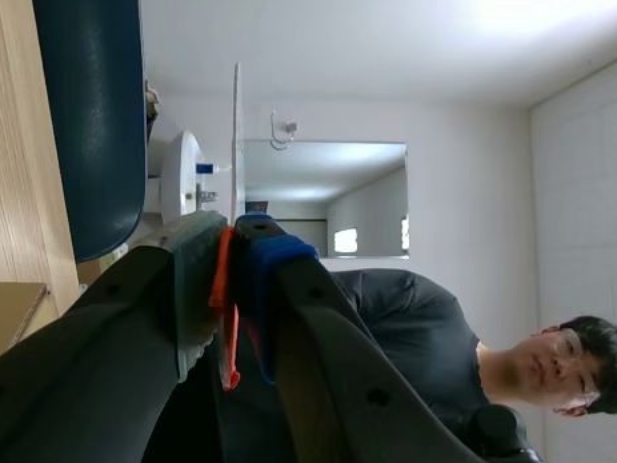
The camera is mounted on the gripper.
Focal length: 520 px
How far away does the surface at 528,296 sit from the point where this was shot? 2.823 meters
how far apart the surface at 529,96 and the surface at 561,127 0.237 meters
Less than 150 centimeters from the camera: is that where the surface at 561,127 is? no
